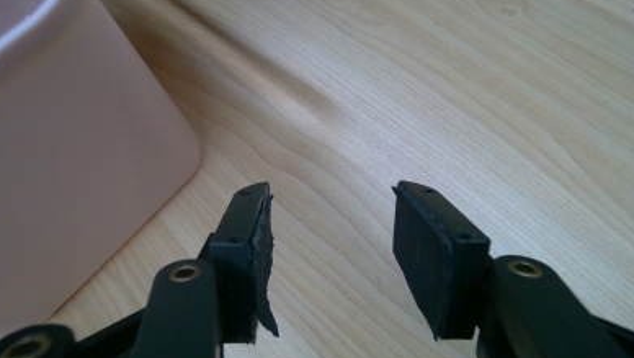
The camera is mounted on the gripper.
Note to self: check how much farther point (469,133) is from the camera than point (84,67). Reply in plain English.
=> The difference in camera distance, point (469,133) minus point (84,67), is 3.7 inches.
Note to self: check how much farther point (453,31) is from the camera than point (41,175). Reply in plain English.
=> The difference in camera distance, point (453,31) minus point (41,175), is 4.3 inches.
Note to self: check how much farther point (579,187) is from the camera than the box wall at (58,167). Reply in plain English.
=> The difference in camera distance, point (579,187) minus the box wall at (58,167), is 2.5 inches.
Point (357,146): less than 13 inches from camera?
=> yes
What depth does the camera see point (244,105) at? Reply in plain English.
=> The distance from the camera to point (244,105) is 9.0 inches.
